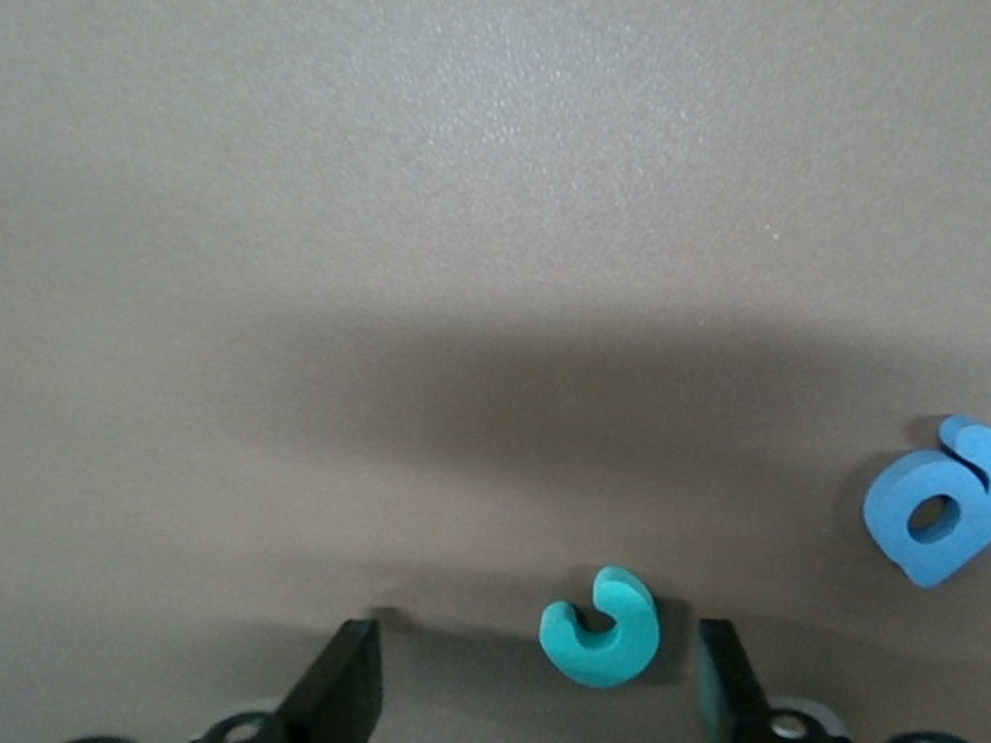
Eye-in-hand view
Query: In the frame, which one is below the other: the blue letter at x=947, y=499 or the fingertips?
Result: The fingertips.
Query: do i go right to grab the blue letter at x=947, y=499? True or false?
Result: True.
